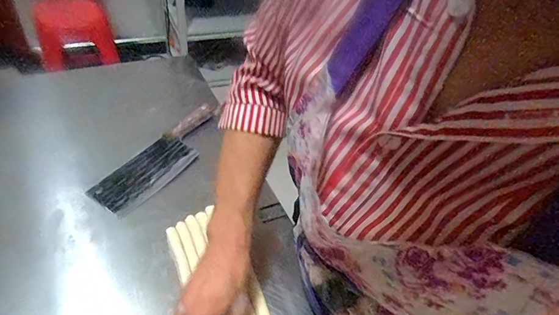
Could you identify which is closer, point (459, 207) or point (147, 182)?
point (459, 207)

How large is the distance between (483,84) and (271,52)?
240mm

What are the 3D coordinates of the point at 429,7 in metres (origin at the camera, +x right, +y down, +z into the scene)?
(0.078, -0.078, 0.191)

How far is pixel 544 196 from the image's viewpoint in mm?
171

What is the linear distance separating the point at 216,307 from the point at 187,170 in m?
0.307

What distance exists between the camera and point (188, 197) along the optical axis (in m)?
0.592

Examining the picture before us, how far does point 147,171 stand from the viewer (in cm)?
61.8

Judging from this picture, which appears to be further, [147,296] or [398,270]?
[147,296]

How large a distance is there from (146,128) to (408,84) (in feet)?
2.208

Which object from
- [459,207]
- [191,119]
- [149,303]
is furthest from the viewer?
[191,119]

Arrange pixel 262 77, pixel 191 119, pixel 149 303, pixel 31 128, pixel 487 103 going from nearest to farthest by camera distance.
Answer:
pixel 487 103
pixel 262 77
pixel 149 303
pixel 31 128
pixel 191 119

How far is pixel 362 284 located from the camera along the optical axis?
0.258 metres

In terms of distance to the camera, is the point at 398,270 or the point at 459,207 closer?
the point at 459,207

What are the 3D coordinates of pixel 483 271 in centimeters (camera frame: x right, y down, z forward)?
(10.6, 6.0, 19.2)

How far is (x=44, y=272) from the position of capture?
0.488m

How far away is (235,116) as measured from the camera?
1.380ft

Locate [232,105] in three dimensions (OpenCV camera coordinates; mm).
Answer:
(-55, -60, 426)

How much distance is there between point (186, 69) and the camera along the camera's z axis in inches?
31.65

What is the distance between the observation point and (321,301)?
420 mm

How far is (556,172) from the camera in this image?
0.167 meters

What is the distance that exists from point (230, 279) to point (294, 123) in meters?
0.189

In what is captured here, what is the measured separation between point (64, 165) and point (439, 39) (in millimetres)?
654

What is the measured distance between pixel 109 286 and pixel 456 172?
457 millimetres
